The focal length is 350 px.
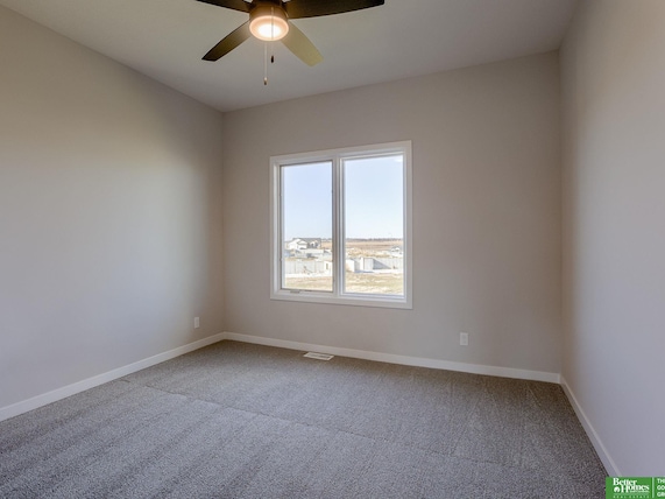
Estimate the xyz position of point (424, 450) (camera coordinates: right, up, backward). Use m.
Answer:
(0.56, -1.23, -2.15)

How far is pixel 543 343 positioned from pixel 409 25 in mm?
2944

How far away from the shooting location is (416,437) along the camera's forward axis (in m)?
2.29

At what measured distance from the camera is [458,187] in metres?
3.43

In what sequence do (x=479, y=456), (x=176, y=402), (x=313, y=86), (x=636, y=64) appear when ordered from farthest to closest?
(x=313, y=86), (x=176, y=402), (x=479, y=456), (x=636, y=64)

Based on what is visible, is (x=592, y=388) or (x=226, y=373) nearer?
(x=592, y=388)

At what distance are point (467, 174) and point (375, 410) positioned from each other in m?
2.31

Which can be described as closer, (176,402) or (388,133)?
(176,402)

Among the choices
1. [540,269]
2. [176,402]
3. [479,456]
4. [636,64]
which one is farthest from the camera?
[540,269]

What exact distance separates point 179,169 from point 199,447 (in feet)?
9.51

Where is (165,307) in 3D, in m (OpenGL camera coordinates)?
(-1.83, -0.63, -3.69)

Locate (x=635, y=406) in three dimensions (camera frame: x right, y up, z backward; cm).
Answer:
(141, -73, -168)

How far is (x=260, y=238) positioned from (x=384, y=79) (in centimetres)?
229

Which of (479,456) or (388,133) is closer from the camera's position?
(479,456)

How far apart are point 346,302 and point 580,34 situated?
2.98 meters

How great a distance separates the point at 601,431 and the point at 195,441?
8.08ft

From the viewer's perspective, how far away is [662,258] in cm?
145

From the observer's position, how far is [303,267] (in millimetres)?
4269

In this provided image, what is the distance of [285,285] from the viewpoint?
4.35 metres

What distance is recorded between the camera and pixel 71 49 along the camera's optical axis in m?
2.78

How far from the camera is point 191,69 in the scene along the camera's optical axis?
11.0 ft

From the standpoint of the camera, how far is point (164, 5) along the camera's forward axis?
2.42 metres

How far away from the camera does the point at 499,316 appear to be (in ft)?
10.9
